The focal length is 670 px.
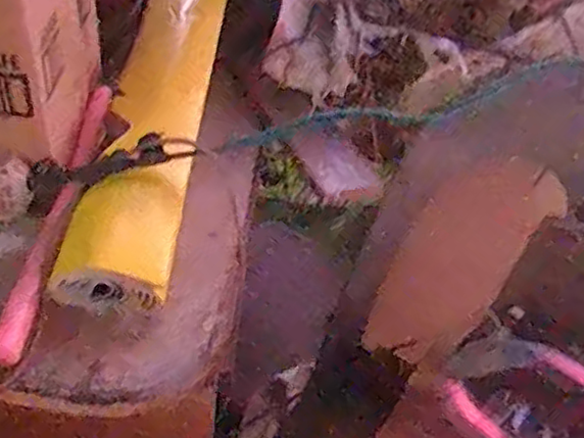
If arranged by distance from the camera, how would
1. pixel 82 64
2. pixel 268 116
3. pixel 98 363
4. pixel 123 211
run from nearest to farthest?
pixel 98 363
pixel 123 211
pixel 82 64
pixel 268 116

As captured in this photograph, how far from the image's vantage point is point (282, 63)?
631 mm

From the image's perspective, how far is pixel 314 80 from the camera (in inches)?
24.70

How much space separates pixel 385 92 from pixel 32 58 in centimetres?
33.0

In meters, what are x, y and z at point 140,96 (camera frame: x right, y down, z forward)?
(-0.128, -0.103, 0.561)

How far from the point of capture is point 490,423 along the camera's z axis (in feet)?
2.056

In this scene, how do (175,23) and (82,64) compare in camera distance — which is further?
(175,23)

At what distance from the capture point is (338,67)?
627 mm

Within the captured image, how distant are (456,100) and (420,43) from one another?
0.202ft

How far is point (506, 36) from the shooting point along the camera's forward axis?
2.115 feet

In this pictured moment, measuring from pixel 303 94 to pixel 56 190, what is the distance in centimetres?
25.8

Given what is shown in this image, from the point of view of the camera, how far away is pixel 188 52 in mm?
613

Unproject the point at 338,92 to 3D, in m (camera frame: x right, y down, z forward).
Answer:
(0.040, -0.114, 0.623)

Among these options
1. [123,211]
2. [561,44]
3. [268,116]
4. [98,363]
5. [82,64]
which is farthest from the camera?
[561,44]

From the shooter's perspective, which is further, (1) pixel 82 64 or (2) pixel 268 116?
(2) pixel 268 116

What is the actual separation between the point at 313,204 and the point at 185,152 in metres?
0.120

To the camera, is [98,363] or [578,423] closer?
[98,363]

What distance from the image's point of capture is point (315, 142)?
1.953 feet

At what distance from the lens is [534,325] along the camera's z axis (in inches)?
24.68

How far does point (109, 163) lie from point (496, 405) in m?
0.409

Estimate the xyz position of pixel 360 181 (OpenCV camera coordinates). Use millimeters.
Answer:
(57, -32, 583)

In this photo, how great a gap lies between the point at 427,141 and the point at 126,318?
1.149ft

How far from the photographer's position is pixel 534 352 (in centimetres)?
62.4
